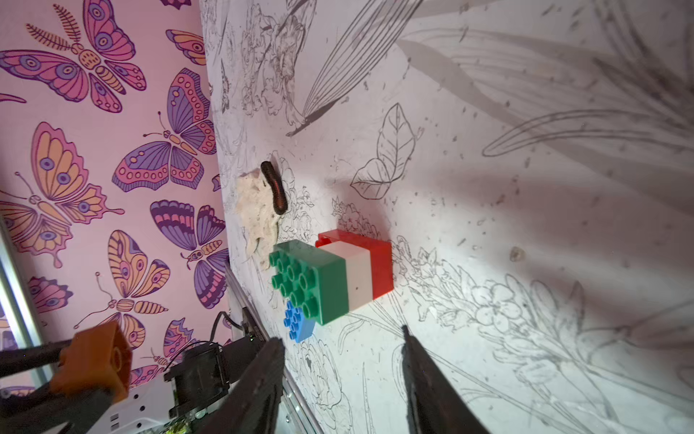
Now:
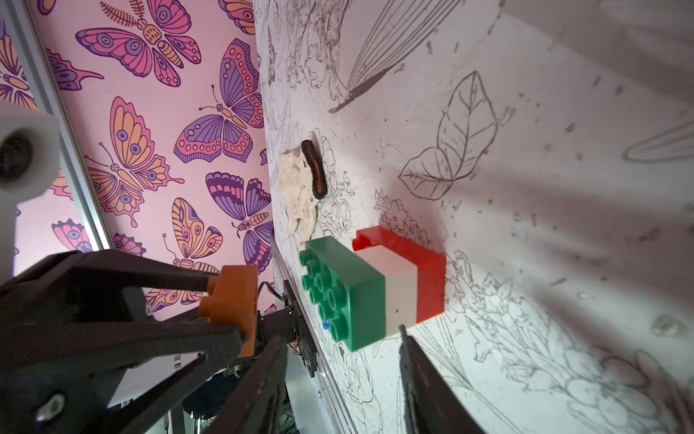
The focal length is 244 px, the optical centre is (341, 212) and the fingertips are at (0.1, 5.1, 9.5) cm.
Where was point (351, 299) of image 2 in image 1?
[320, 278]
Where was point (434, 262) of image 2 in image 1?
[383, 248]
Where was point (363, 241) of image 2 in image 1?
[324, 241]
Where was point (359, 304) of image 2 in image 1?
[326, 282]
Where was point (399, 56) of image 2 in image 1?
[344, 91]
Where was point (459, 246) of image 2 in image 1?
[399, 231]
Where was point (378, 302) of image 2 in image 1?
[341, 281]
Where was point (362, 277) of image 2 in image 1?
[327, 260]
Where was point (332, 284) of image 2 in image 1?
[302, 271]
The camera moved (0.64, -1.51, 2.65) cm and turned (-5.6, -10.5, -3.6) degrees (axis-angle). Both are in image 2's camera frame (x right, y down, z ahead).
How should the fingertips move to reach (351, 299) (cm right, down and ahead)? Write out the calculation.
In image 1: (320, 278)
Lens distortion: small
Corrected for the turn = (320, 278) rotated by (5.6, 10.5, 3.6) degrees = (362, 253)
Shift in y = 253 - 299 = -46 px
Pixels from centre = 253 - 212 = 41 px
Depth = (focal length * move down - pixels from centre * move ahead) / shift = (244 * (-1.51) - 41 * 2.65) / (-46) = (-368.44 - 108.65) / (-46) = -477.09 / (-46) = 10.4 cm
Right of the camera: about 0.5 cm
Down from the camera: about 3.5 cm
From the fingertips = (right, down, depth) - fingertips = (0.5, 3.5, 10.4) - (0.1, 5.1, 9.5) = (0.4, -1.6, 0.9) cm
If I closed now, would that point be between the fingertips? no
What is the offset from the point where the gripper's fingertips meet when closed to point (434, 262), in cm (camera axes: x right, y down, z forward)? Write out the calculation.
In image 1: (383, 248)
Lens distortion: small
Corrected for the turn = (383, 248) rotated by (5.6, 10.5, 3.6) degrees = (429, 229)
Shift in y = 229 - 262 = -33 px
Pixels from centre = 229 - 212 = 17 px
Depth = (focal length * move down - pixels from centre * move ahead) / shift = (244 * (-1.51) - 17 * 2.65) / (-33) = (-368.44 - 45.05) / (-33) = -413.49 / (-33) = 12.5 cm
Right of the camera: about 4.8 cm
Down from the camera: about 2.4 cm
From the fingertips = (right, down, depth) - fingertips = (4.8, 2.4, 12.5) - (0.1, 5.1, 9.5) = (4.7, -2.7, 3.0) cm
If I closed now, would that point be between the fingertips? no
